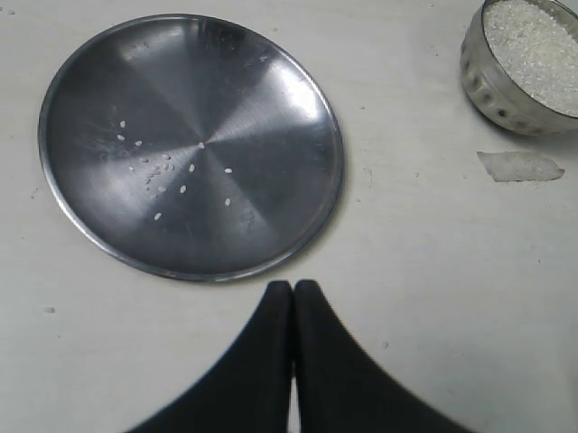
Query: depth of the steel plate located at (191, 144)
[inches] Digits only.
Result: 12.1
Query: Figure out whether the steel plate lies left or right of the hand.
Result: left
